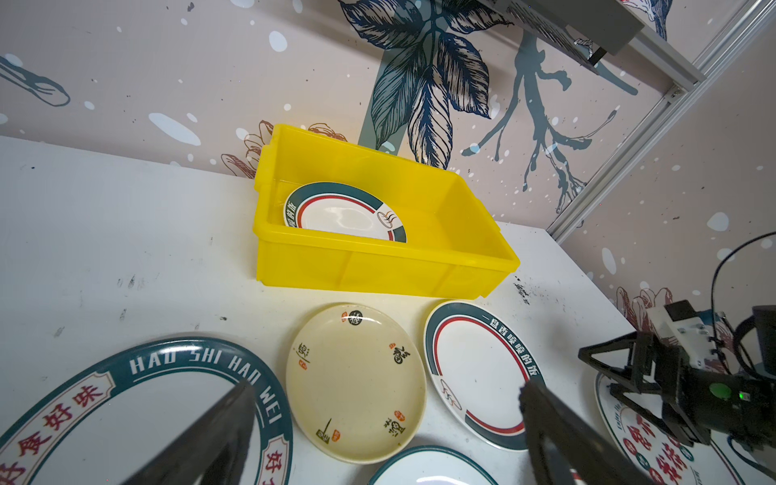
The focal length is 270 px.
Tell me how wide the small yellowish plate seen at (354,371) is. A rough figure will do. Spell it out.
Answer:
One hundred forty-nine millimetres
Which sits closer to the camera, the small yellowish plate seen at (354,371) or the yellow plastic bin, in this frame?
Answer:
The small yellowish plate
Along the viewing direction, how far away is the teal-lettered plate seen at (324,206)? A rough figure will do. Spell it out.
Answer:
Four hundred sixty-four millimetres
